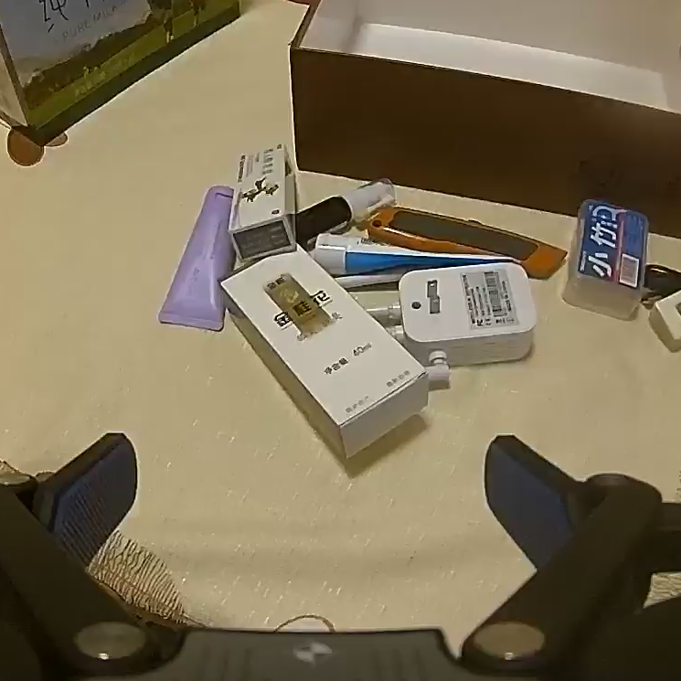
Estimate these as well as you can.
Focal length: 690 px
If a sideways scanning beam hits the white router after the purple tube, is it travelling toward the left or right?
Answer:
right
If a tool sweeps the white router rightward in the camera image, does the white router get closer to the purple tube?
Answer:
no
